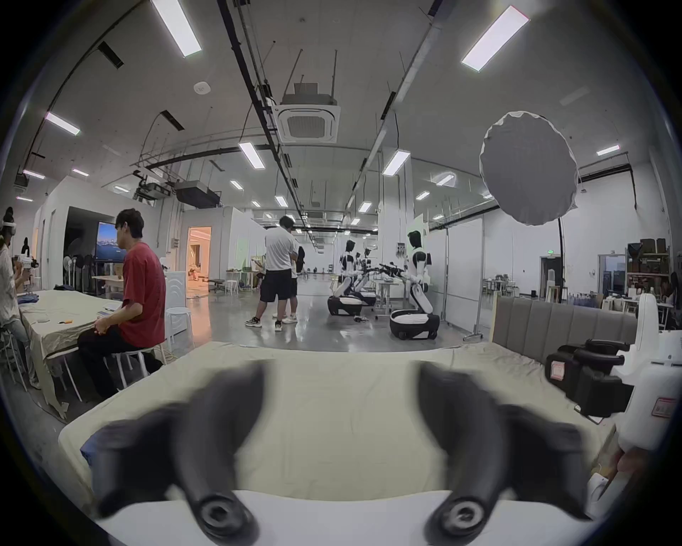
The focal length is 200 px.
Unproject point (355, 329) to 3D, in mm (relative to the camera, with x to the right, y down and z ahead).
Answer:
(232, 900, 3195)

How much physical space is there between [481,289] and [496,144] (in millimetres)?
2131

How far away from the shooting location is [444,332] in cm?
293.9

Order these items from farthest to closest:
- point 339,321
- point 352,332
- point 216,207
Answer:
point 216,207 → point 339,321 → point 352,332

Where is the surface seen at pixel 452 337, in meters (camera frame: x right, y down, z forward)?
(1.689, 0.969, 2.686)

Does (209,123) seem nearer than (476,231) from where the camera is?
No

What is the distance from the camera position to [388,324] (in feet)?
11.45

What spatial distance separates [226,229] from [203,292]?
7.930ft

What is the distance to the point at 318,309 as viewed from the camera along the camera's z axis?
4.71 metres

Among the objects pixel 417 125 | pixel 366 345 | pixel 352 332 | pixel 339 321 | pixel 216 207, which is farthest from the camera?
pixel 216 207

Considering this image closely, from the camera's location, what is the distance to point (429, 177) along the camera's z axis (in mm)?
7167

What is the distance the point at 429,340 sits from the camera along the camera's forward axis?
2.65m

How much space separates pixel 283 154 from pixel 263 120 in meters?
4.00

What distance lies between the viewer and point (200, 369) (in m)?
0.73

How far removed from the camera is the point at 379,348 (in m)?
2.39

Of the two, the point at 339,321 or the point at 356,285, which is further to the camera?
the point at 356,285

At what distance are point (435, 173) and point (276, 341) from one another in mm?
8206

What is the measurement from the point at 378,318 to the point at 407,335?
128.6 cm

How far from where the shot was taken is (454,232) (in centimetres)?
319.3

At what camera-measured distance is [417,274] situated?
266.5cm

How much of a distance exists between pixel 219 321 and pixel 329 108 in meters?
3.89

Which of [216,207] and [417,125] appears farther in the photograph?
[216,207]

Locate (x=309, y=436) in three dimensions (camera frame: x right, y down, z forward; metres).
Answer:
(-0.093, 0.472, 0.457)
